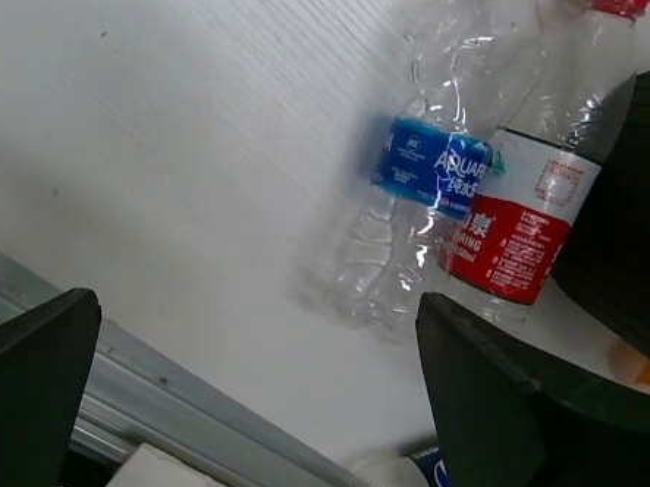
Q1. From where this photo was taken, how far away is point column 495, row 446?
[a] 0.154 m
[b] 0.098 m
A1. [b]

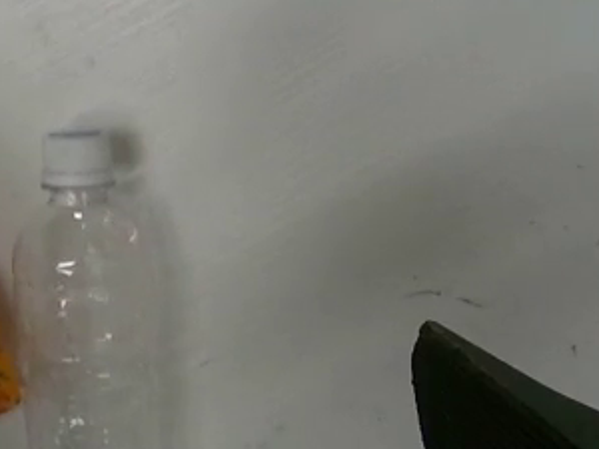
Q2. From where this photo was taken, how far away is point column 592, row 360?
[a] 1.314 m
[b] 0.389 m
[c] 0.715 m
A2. [b]

